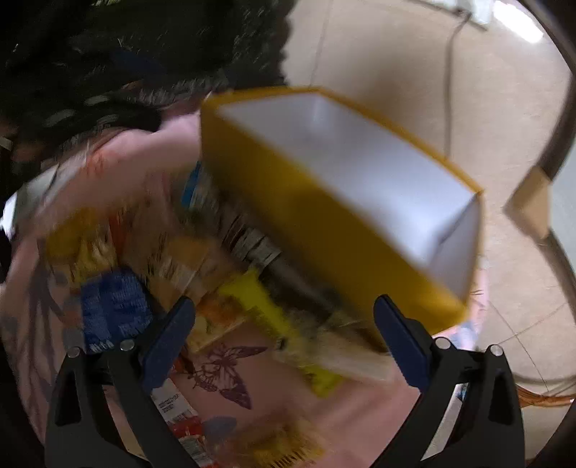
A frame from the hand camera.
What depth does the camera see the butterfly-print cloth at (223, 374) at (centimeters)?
The butterfly-print cloth at (223, 374) sits about 16.4 cm away.

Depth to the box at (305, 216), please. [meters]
It's 0.171 m away.

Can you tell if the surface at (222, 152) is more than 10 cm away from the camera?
yes

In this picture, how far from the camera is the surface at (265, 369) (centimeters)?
Around 17.3 cm.

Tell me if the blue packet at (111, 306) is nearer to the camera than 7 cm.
no

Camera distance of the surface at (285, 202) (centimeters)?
The camera is 18.0 cm from the surface at (285, 202).

